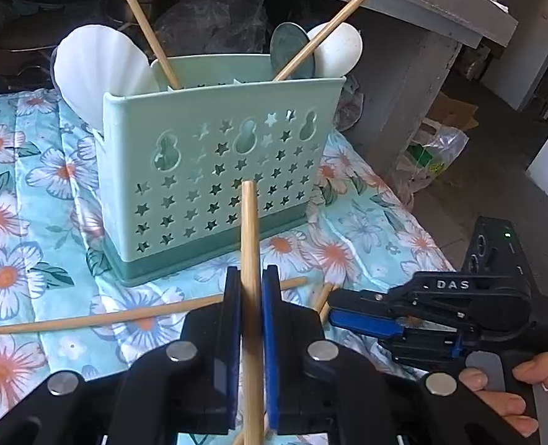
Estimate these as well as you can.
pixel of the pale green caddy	x=217, y=169
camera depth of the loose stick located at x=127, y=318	237 mm
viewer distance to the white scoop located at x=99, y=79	178 mm
